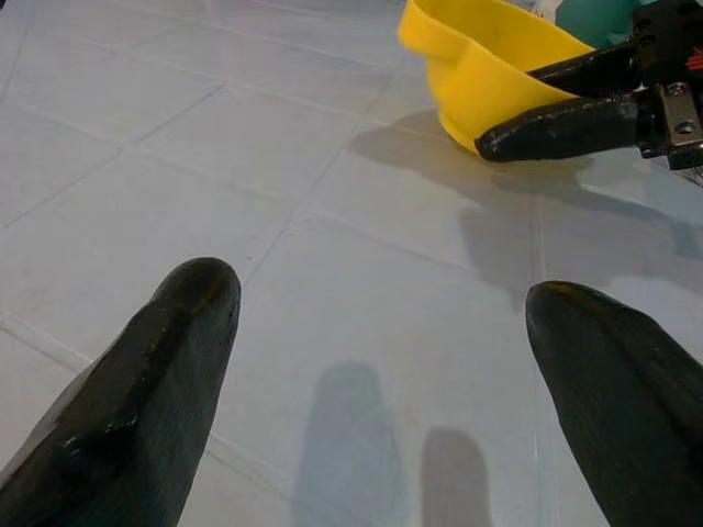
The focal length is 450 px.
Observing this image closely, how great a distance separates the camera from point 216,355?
0.279 feet

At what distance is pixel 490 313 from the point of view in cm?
17.2

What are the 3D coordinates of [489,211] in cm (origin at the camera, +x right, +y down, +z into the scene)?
(6.6, -2.6, 22.2)

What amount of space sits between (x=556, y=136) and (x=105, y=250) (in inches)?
7.66

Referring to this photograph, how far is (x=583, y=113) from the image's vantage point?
0.597ft

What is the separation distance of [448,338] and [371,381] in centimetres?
3.4

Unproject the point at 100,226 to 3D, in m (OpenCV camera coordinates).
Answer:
(-0.111, -0.016, 0.191)

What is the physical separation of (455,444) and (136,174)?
0.193m

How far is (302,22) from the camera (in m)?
0.447

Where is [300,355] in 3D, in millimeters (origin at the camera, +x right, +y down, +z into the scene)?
(-19, 31, 150)

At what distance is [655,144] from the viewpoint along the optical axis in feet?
0.574

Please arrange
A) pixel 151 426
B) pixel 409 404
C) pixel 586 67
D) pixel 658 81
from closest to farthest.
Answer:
pixel 151 426
pixel 409 404
pixel 658 81
pixel 586 67

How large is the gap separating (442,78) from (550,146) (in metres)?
0.061

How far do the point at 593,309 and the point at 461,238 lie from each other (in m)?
0.127

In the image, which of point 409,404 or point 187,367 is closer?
point 187,367

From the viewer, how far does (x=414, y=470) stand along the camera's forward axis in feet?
0.412

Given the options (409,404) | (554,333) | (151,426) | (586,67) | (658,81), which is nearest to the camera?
(151,426)

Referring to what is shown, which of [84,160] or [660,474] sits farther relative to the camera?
[84,160]

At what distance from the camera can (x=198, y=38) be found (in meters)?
0.383

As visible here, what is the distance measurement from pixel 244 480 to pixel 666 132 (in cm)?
18.7

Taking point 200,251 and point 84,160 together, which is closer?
point 200,251

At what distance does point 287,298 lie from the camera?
0.169 metres

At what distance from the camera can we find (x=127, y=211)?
200mm
